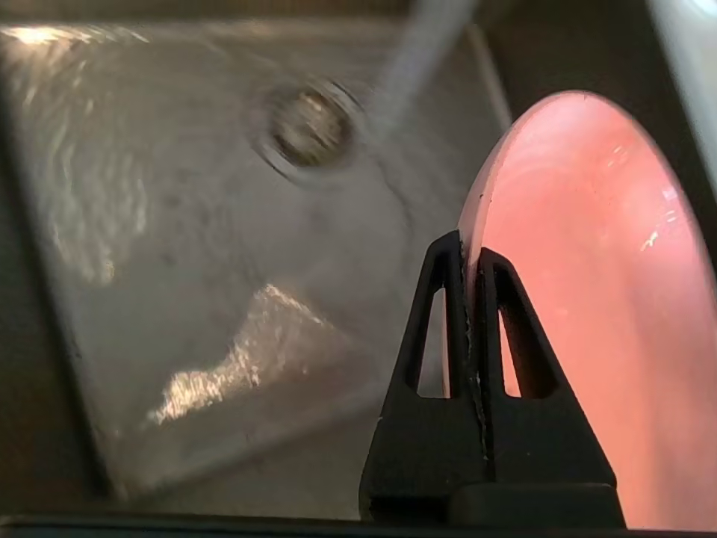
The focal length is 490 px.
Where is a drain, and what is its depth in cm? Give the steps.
Position in the image: (312, 129)
Opposite edges: (270, 130), (351, 123)
Span in pixels = sqrt((351 - 270)**2 + (130 - 123)**2) = 81 px
Physical span ~ 8.3 cm
Distance = focal length * physical span / span in pixels = 490 * 8.3 / 81 = 50.2 cm
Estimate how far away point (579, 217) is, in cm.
20.5
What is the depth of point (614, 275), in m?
0.217
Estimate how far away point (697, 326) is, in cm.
22.5
